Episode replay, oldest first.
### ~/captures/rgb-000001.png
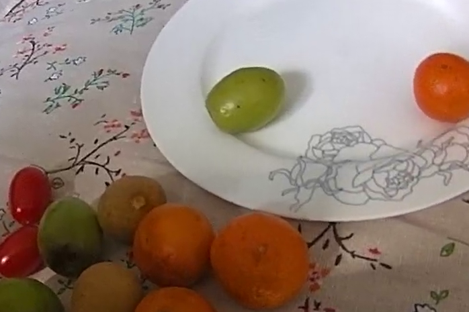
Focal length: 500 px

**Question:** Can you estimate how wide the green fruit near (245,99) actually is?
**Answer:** 3.6 centimeters.

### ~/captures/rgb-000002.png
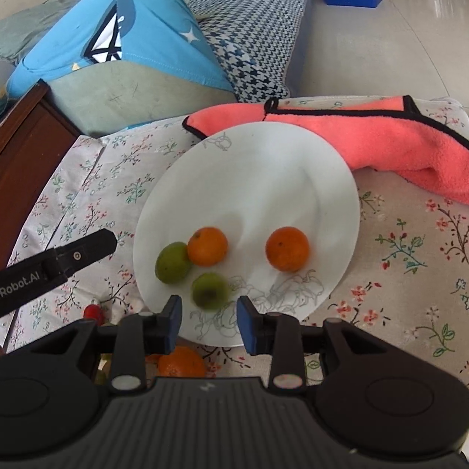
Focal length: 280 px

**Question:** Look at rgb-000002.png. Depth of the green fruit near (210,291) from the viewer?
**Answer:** 18.8 centimeters.

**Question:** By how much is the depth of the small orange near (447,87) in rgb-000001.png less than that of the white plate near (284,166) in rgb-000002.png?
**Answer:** 5.1 centimeters.

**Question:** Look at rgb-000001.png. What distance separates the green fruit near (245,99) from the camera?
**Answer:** 20.5 centimeters.

